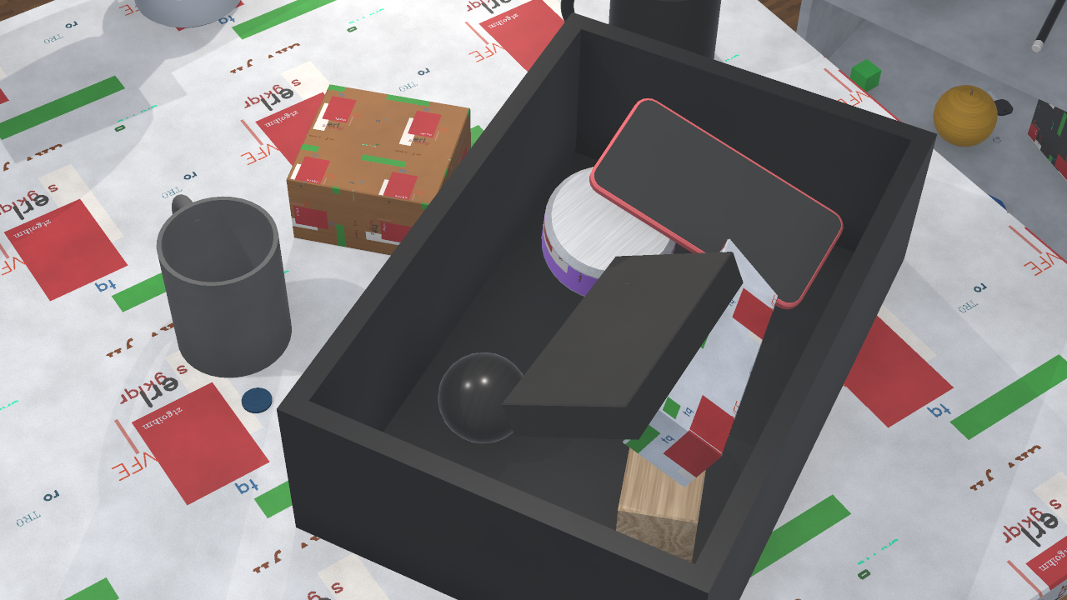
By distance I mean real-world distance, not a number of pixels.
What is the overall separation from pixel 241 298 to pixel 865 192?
0.418m

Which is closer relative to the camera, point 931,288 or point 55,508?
point 55,508

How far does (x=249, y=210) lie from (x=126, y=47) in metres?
0.297

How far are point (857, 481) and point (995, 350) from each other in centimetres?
14.9

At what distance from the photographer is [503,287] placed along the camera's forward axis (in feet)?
3.870

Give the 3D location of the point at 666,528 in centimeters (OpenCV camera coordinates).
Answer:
(7.8, 13.4, 101.5)

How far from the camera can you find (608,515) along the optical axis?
3.483ft

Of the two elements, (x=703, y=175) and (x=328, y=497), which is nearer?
(x=328, y=497)

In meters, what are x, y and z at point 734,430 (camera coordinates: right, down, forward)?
(0.128, 0.083, 1.105)

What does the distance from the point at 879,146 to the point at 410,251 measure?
0.318 meters

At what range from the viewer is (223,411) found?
1112 millimetres

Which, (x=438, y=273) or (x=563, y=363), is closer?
(x=563, y=363)

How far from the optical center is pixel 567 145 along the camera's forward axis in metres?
1.241

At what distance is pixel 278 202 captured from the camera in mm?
1233

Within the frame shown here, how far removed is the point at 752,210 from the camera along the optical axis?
108.8 centimetres

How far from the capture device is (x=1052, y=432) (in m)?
1.111

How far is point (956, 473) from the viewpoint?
1089 mm
